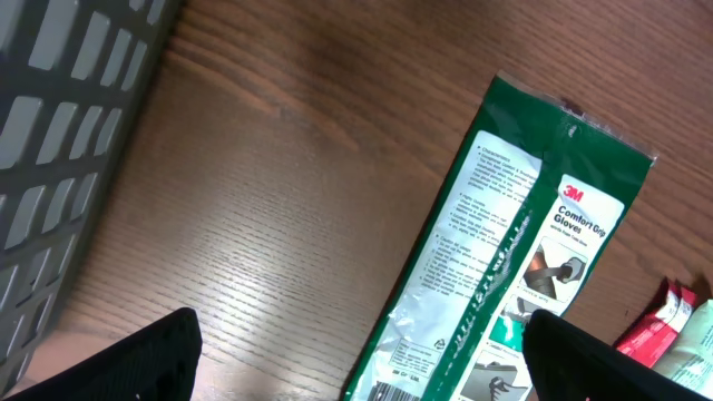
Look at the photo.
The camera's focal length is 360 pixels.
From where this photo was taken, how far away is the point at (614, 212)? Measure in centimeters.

About 26.5 centimeters.

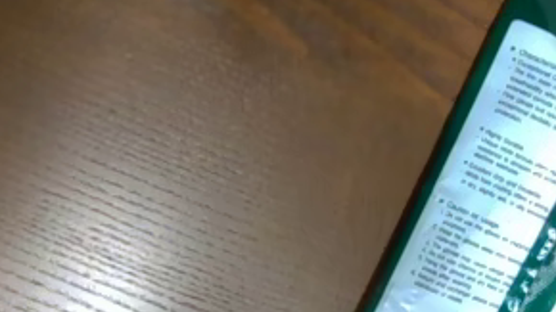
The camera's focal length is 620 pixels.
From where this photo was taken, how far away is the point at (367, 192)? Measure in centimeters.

About 25.9 centimeters.

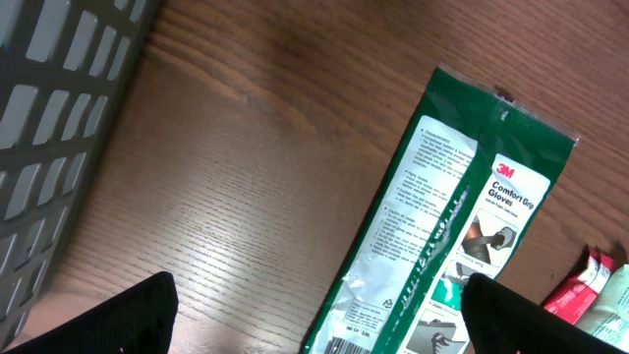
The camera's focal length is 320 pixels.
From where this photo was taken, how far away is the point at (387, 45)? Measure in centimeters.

About 24.7 centimeters.

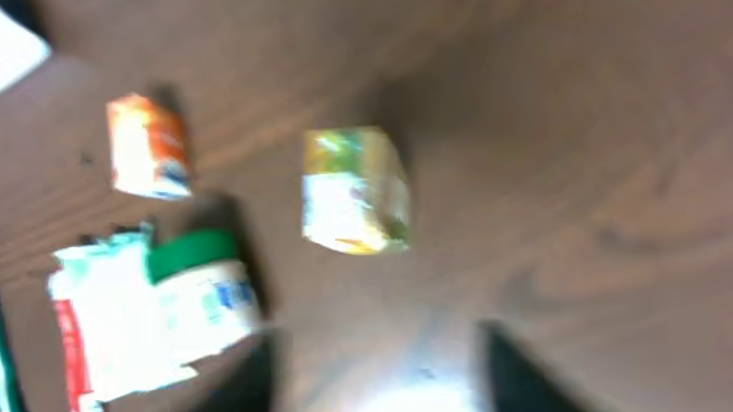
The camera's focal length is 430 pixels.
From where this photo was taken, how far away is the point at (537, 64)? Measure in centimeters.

About 32.5 centimeters.

